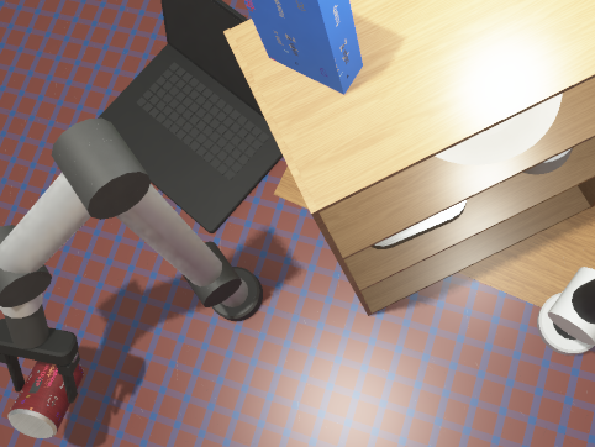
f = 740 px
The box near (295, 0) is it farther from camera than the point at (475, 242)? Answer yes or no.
No.
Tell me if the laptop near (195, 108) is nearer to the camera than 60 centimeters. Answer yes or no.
No.
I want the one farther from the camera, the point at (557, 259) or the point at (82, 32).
point at (82, 32)
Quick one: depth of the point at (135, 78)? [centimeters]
148
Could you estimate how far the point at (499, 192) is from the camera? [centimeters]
109
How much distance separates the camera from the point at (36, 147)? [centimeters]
149
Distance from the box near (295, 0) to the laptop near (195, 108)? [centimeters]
84
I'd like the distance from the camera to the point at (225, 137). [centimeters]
141
